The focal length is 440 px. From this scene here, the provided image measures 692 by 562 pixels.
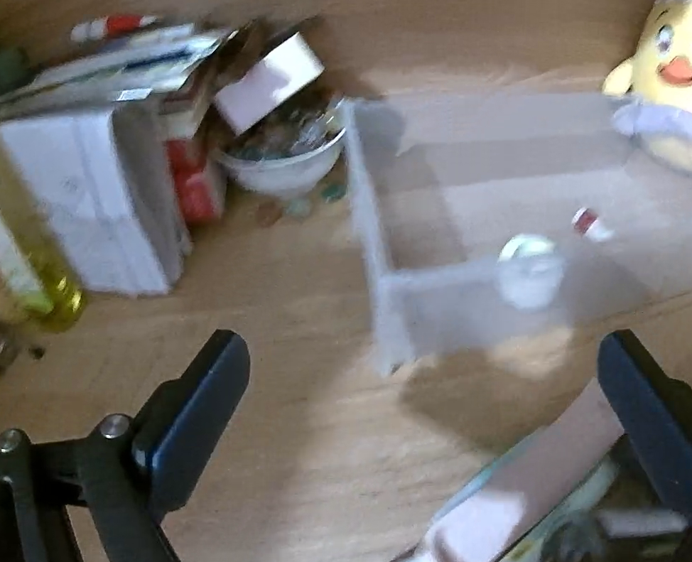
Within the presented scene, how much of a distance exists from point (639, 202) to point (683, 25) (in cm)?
16.7

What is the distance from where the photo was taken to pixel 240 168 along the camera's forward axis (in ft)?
0.951

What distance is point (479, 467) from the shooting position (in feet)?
0.626

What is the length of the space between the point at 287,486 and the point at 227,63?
0.813 feet

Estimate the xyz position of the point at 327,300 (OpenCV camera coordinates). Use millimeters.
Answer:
(-12, 12, 270)

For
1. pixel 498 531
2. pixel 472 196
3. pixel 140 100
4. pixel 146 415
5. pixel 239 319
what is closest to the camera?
pixel 146 415

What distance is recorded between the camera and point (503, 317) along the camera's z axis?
0.210 metres

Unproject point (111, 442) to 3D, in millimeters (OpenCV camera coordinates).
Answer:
(-45, 32, 71)

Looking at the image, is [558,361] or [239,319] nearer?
[558,361]

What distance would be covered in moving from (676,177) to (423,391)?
25.9 cm

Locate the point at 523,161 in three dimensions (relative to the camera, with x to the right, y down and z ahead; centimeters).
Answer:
(14.3, -9.5, 32.2)

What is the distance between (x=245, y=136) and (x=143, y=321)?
14.6cm

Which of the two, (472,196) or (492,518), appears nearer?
(492,518)

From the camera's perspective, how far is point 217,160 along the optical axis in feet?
0.990

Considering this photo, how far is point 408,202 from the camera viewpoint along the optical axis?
32.1cm

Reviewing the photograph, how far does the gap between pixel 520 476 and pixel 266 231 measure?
234 mm

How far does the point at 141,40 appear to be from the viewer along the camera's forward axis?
0.250m

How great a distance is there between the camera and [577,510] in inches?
6.04

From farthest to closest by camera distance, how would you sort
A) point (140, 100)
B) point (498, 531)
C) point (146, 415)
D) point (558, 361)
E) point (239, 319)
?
point (239, 319) > point (558, 361) > point (140, 100) > point (498, 531) > point (146, 415)

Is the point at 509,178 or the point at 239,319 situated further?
the point at 509,178

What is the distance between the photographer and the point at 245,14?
0.969 ft

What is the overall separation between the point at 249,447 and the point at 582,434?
16.1 cm

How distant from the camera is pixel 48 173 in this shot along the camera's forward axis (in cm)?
20.7
